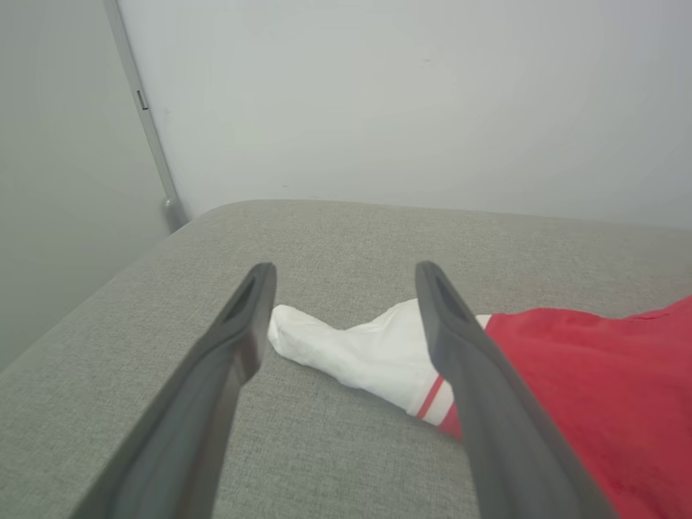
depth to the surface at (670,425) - 14.7 cm
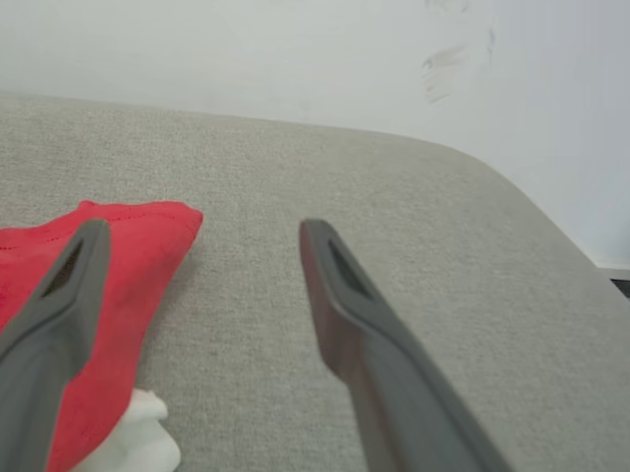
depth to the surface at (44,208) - 23.9 cm
